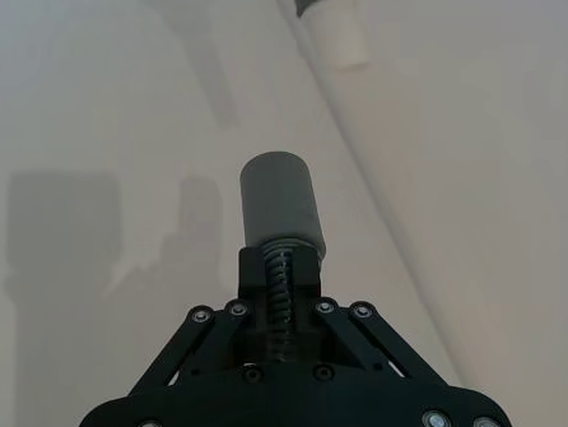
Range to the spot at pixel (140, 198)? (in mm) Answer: about 260 mm
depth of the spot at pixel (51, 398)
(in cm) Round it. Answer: about 20 cm
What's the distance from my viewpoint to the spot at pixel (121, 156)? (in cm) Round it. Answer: about 26 cm
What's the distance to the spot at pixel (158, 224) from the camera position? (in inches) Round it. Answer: about 10 in
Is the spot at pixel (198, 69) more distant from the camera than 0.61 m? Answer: nope
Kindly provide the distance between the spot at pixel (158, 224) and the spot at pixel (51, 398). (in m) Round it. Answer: about 0.10 m
